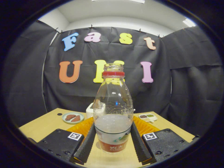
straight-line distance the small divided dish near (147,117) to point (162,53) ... 110.5 centimetres
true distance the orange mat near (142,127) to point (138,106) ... 83.7 centimetres
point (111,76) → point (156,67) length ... 104.6 centimetres
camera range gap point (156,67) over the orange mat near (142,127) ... 81.6 centimetres
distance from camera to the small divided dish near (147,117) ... 61.1 centimetres
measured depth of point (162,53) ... 93.7 centimetres
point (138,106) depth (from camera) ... 83.9 centimetres
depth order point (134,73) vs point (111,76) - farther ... point (134,73)
